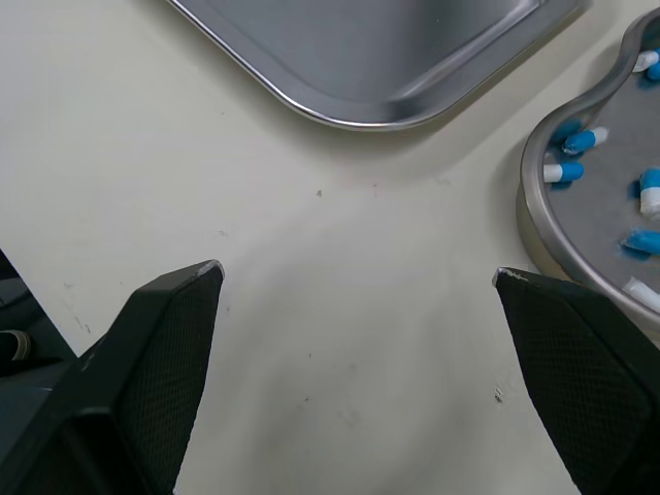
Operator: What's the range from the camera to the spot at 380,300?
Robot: Roughly 14.2 cm
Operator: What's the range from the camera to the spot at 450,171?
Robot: Roughly 16.2 cm
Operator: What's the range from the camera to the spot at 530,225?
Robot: Roughly 14.4 cm
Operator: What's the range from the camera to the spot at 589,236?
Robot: Roughly 15.0 cm
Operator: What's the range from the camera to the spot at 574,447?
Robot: Roughly 7.1 cm
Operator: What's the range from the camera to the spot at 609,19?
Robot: Roughly 20.1 cm
